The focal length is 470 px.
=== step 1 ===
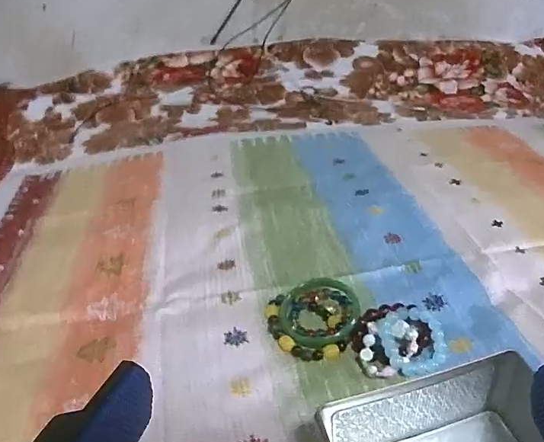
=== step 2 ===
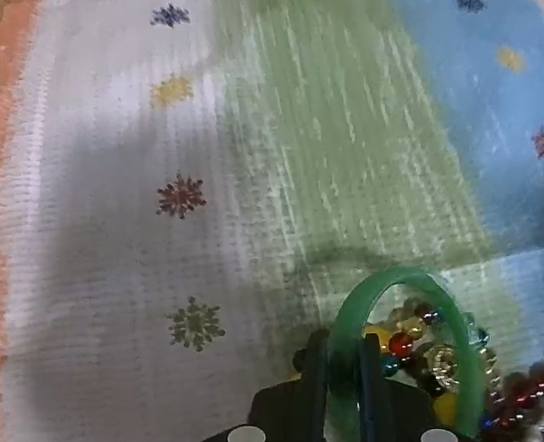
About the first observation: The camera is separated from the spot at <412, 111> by 93.5 cm.
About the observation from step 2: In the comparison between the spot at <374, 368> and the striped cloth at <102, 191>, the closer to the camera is the spot at <374, 368>.
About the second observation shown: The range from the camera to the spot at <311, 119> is 22.4 cm.
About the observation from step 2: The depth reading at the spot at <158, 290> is 18.6 cm.
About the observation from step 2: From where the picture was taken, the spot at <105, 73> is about 23.6 cm away.
